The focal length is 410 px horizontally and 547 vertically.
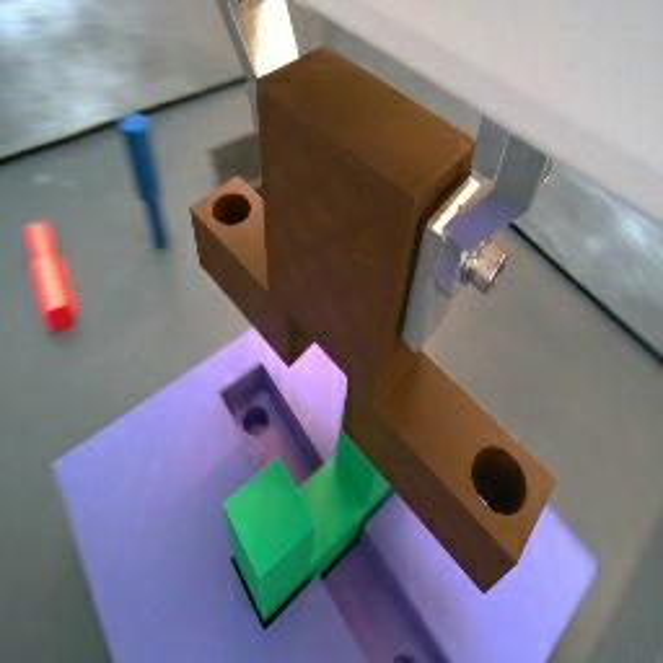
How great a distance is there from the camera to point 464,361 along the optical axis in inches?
14.47

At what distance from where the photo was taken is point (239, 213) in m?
0.22

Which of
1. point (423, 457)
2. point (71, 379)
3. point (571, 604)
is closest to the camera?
point (423, 457)

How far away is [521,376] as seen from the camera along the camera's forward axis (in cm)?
36.3

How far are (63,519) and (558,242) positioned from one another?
19.40 inches

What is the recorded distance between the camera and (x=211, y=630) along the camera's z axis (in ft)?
0.66

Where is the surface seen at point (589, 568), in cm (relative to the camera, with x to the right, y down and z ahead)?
(15.3, 10.1, 23.2)

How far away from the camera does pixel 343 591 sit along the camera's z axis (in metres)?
0.23

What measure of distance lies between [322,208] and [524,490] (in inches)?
4.12

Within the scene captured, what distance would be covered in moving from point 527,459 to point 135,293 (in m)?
0.34

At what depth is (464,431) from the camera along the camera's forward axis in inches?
6.12

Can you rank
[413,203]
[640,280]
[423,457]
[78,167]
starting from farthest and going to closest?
[78,167] → [640,280] → [423,457] → [413,203]

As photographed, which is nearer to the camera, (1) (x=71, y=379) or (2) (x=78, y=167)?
(1) (x=71, y=379)

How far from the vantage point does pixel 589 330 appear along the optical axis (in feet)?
1.30

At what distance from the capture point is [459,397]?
163 millimetres

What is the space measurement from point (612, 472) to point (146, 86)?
596 mm

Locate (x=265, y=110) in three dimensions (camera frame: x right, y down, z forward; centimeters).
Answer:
(-1.9, -5.4, 13.1)

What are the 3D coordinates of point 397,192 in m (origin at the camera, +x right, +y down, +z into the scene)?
(0.019, -0.028, 0.106)

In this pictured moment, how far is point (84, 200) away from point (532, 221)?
0.49m

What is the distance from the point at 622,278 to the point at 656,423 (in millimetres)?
114

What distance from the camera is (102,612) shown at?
0.664ft

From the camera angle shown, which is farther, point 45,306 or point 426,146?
point 45,306

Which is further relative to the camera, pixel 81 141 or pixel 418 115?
pixel 81 141
